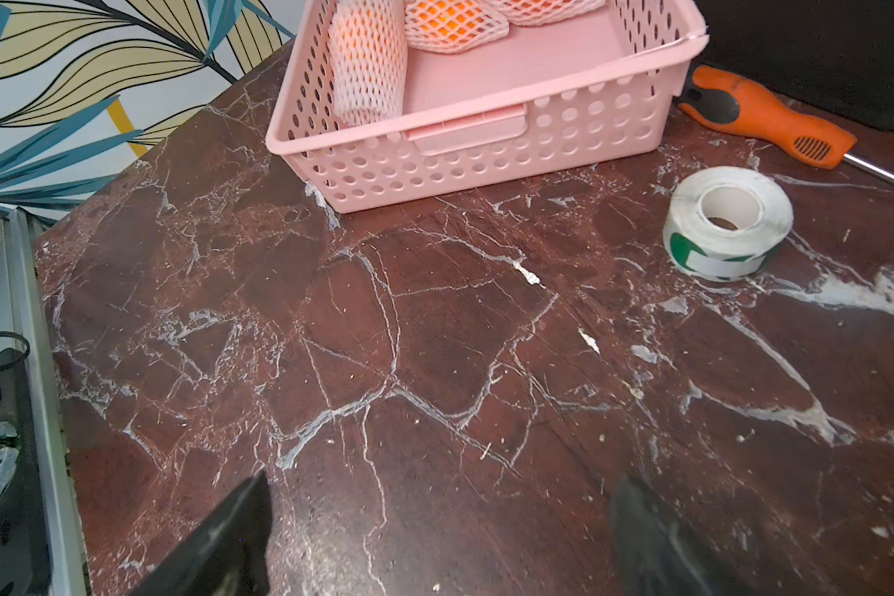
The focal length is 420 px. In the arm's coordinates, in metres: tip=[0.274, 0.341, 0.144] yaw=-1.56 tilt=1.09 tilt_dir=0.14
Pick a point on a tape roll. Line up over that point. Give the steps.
Tape roll: at (735, 195)
Spot straight below the gripper: (505, 537)
Offset right in the picture ≈ 0.139 m
Offset up in the picture ≈ 0.144 m
Picture right, in the arm's axes = (cos(yaw), sin(yaw)) = (cos(-1.56), sin(-1.56)) = (0.011, -1.000)
Picture up, in the arm's axes = (-sin(yaw), cos(yaw)) = (1.000, 0.011)
Move = offset right × picture right + offset up × picture up = 0.139 × (0.011, -1.000) + 0.144 × (1.000, 0.011) = (0.146, -0.137) m
Goal = tip + move = (0.274, 0.341) + (0.146, -0.137) = (0.420, 0.204) m
Distance to move = √(0.146² + (-0.137)²) = 0.200 m
Already lined up (within 0.02 m)? 0.200 ≥ 0.02, so no
